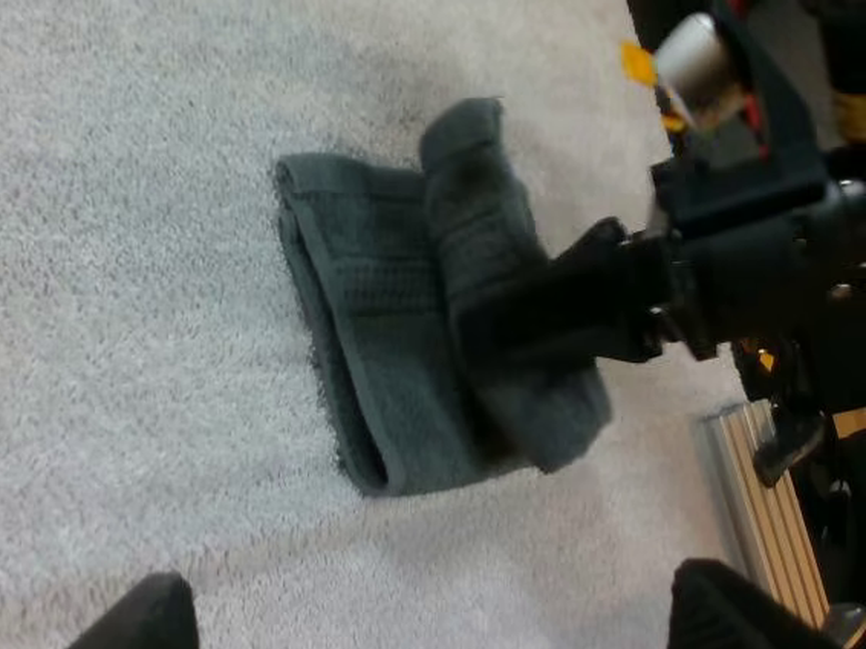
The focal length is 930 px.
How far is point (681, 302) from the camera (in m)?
0.294
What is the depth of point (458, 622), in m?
0.390
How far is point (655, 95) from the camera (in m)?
0.661
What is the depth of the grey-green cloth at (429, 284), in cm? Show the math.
Real span ≈ 14.5 cm
Edges: (393, 169), (489, 475)
Span in the image = √((489 - 393)² + (475 - 169)²) = 321 px
Depth = focal length · real span / span in the image = 930 · 14.5 / 321 = 42.0 cm
